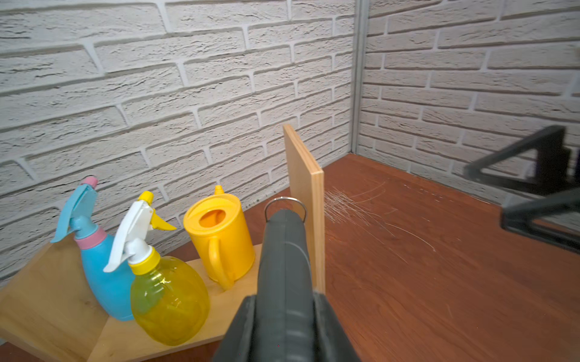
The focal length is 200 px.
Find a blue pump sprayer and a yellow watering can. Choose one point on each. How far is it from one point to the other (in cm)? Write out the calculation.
Blue pump sprayer: pixel (109, 285), depth ≈ 29.4 cm
Yellow watering can: pixel (212, 215), depth ≈ 33.8 cm
Offset in the image plane ≈ 16.0 cm
Depth offset = 33.8 - 29.4 = 4.4 cm
Total distance = sqrt(offset in the image plane^2 + depth offset^2) = sqrt(16.0^2 + 4.4^2) = 16.6 cm
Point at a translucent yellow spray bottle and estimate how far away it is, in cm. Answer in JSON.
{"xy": [170, 298], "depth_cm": 26.2}
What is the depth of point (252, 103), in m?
0.562
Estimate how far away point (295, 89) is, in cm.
62.4
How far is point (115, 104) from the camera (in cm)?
39.8
